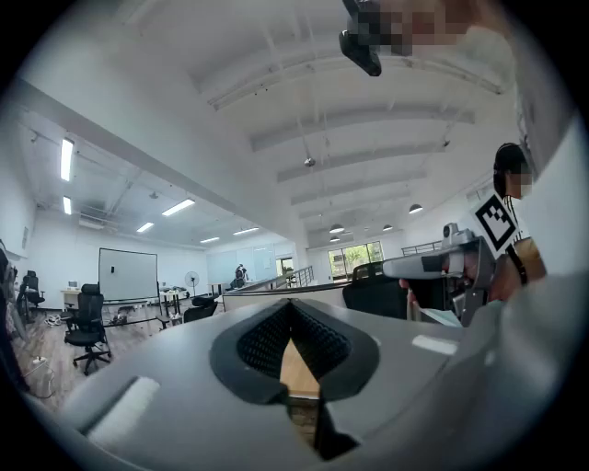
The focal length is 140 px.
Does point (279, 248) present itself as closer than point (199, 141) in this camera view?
No

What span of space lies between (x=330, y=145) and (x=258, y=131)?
180.9cm

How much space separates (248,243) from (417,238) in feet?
25.854

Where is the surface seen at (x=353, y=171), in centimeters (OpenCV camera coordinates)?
(210.7, -203.5, 412.7)

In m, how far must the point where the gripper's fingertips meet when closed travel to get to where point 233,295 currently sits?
1.617

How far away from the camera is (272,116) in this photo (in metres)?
2.047

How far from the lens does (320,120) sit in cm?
225.9

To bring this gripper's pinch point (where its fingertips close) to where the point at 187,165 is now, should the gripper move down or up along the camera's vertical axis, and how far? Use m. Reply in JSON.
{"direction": "up", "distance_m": 0.736}

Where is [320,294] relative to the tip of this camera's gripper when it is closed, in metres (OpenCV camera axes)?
(0.267, 0.507, 1.059)

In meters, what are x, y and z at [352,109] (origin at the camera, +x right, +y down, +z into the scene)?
(1.196, -2.385, 2.018)

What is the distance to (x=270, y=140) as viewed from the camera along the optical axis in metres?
2.486

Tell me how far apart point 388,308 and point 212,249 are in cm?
726.4

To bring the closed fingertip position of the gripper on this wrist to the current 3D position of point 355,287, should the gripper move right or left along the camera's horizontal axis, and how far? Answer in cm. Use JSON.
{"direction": "right", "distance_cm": 53.9}

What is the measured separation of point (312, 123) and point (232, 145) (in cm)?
160.4

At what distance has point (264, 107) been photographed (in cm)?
182.9

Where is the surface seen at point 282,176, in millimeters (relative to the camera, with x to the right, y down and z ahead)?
(-248, -1736, 4040)

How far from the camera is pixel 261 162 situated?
126.15 inches

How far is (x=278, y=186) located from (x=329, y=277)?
4.644m

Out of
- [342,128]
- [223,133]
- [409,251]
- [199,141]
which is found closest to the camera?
[199,141]

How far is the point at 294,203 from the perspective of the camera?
216.46 inches

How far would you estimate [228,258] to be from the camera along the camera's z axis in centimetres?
616.6

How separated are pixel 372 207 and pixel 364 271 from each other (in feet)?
21.523

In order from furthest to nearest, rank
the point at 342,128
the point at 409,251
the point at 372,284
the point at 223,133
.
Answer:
the point at 409,251 > the point at 342,128 > the point at 223,133 > the point at 372,284

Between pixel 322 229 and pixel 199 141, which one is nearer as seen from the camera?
pixel 199 141

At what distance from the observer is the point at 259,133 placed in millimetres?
2394

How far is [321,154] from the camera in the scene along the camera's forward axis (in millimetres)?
3174

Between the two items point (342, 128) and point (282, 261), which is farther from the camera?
point (282, 261)
